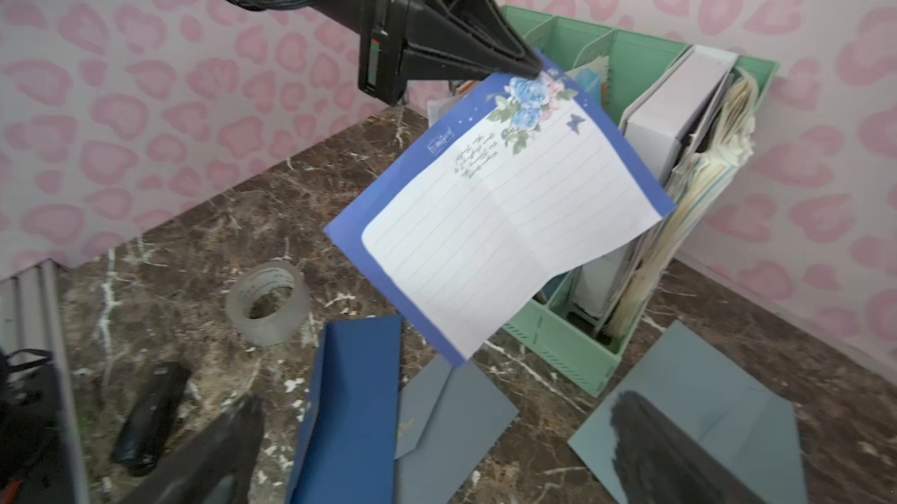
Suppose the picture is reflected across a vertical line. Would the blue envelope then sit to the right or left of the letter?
Right.
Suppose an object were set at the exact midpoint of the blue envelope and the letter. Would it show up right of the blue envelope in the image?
Yes.
